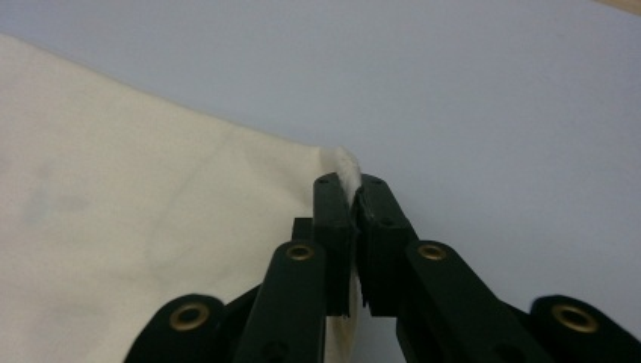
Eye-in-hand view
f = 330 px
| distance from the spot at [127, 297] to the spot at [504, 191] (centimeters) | 15.0 |
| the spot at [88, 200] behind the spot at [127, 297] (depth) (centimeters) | 2.4 |
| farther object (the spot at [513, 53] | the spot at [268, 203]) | spot at [513, 53] |
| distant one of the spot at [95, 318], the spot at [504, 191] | spot at [504, 191] |
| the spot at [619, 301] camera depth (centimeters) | 12.4 |
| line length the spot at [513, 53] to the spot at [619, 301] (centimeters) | 14.1 |
